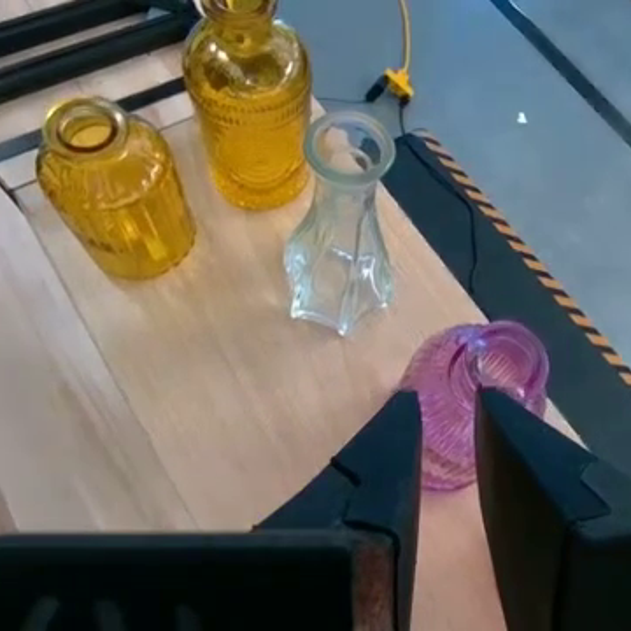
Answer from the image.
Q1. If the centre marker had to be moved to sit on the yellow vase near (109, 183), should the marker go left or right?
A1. Left

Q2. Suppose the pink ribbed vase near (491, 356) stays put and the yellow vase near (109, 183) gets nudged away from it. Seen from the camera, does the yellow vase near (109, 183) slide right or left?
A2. Left

